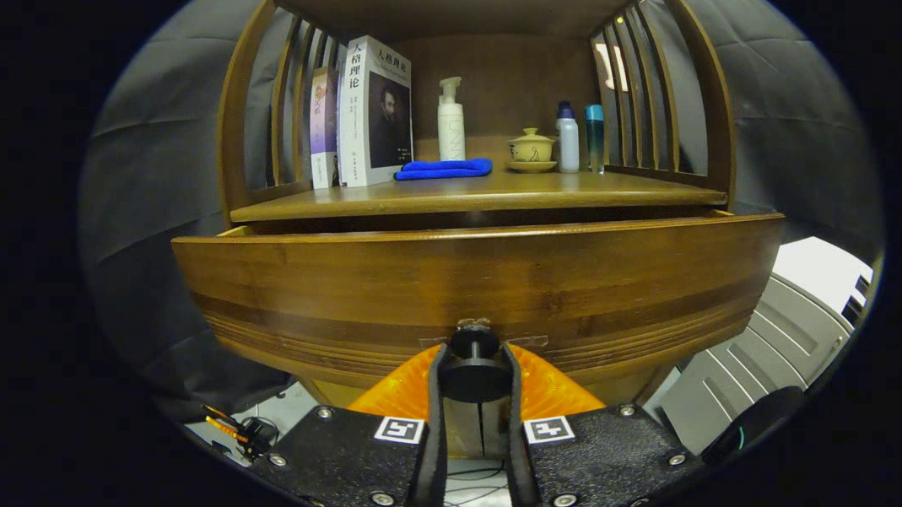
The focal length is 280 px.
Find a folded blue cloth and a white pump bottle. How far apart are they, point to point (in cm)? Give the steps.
Folded blue cloth: pixel (445, 168), depth ≈ 40.1 cm
White pump bottle: pixel (450, 124), depth ≈ 41.7 cm
Difference in the image plane ≈ 9.2 cm
Depth difference = 41.7 − 40.1 = 1.6 cm
Straight-line distance = √(difference in the image plane² + depth difference²) = √(9.2² + 1.6²) = 9.3 cm
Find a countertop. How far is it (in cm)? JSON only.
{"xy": [475, 191], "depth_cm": 23.4}
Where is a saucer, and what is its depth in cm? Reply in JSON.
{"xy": [532, 167], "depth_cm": 42.1}
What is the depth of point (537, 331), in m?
0.150
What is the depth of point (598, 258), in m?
0.138
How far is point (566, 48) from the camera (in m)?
0.447
